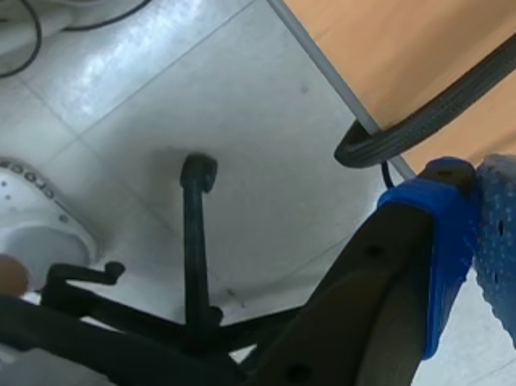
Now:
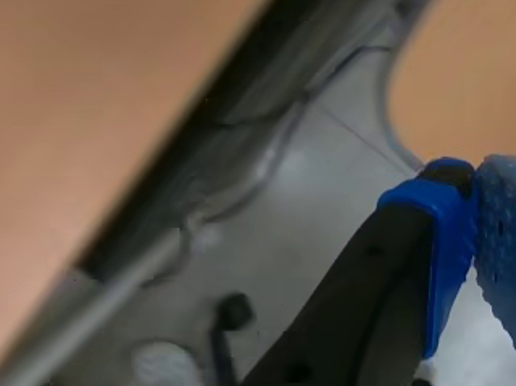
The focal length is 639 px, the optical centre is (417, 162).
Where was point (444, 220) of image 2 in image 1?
on the gripper
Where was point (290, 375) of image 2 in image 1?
on the gripper
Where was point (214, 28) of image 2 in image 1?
out of view
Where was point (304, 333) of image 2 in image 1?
on the gripper
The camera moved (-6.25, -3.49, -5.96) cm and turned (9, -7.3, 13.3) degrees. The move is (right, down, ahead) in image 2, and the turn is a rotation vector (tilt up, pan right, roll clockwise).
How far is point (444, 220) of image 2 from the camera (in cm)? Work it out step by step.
Same point in image 1: it moves with the camera, so can't triangulate
Estimated depth ≈ 10.6 cm
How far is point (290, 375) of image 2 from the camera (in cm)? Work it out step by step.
Same point in image 1: it moves with the camera, so can't triangulate
Estimated depth ≈ 6.8 cm
